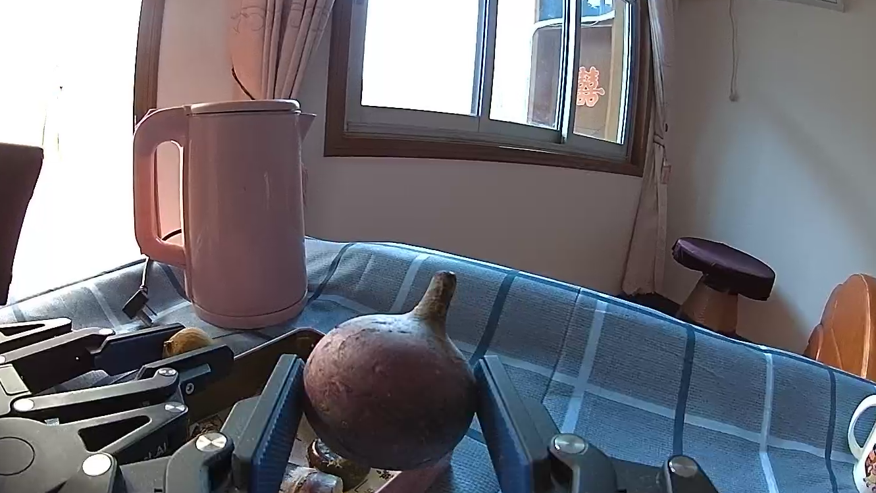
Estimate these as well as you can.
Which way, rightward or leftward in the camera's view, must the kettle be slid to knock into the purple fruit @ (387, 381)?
rightward
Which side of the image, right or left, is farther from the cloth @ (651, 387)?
left
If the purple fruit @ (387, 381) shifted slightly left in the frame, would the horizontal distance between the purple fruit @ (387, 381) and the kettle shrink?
yes
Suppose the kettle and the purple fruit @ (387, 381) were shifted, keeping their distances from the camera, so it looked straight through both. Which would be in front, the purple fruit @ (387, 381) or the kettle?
the purple fruit
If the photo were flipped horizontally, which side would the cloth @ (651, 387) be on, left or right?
left
